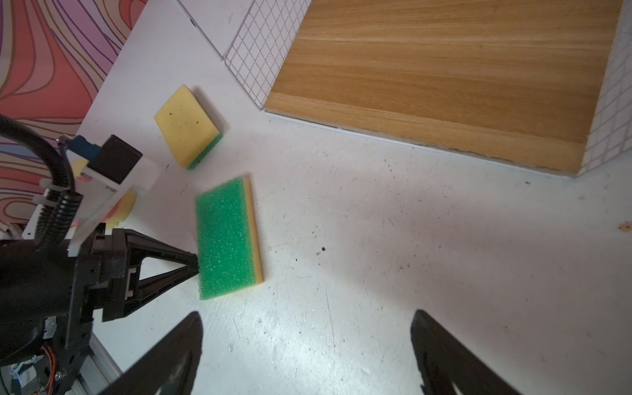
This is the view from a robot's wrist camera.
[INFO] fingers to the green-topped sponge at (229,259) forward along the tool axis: 128 millimetres.
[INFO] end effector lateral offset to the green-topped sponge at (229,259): Left 87 millimetres.
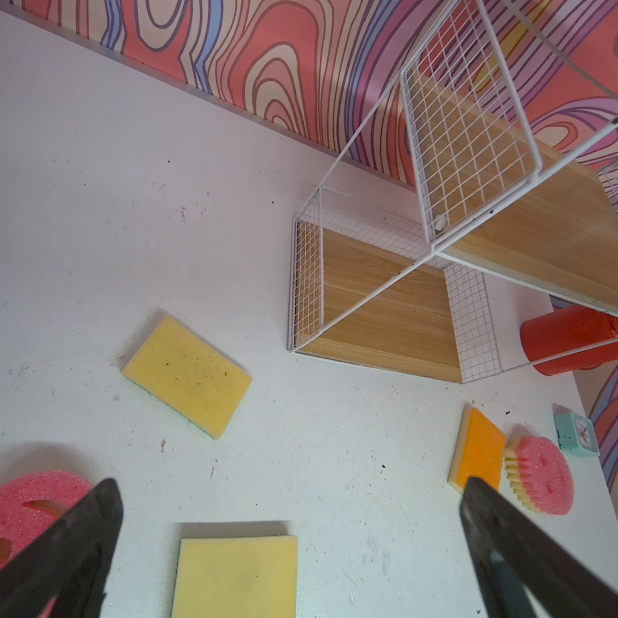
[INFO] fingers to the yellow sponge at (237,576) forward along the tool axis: 111 millimetres.
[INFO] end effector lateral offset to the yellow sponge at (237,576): Left 47 millimetres.
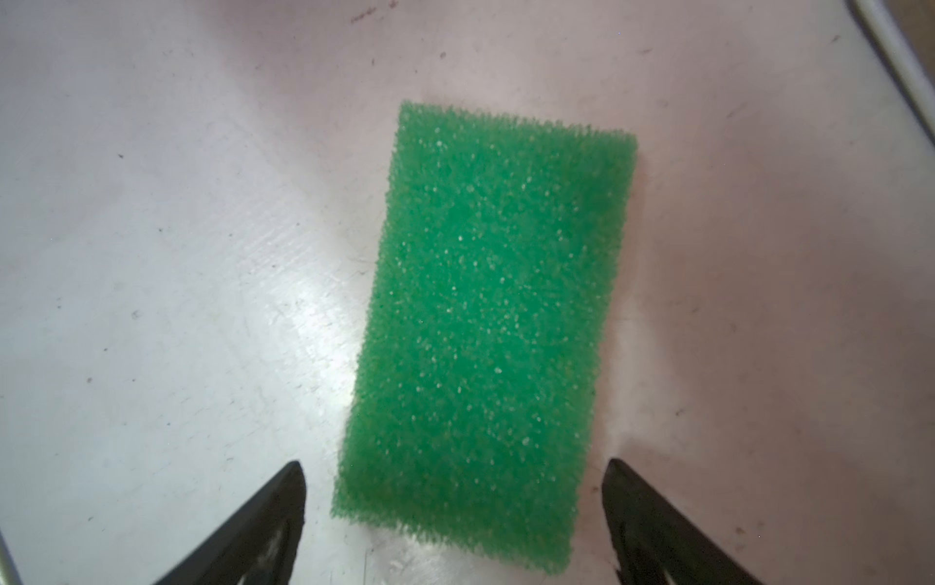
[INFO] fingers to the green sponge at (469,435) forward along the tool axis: 15 millimetres.
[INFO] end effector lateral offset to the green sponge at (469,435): Right 5 millimetres.
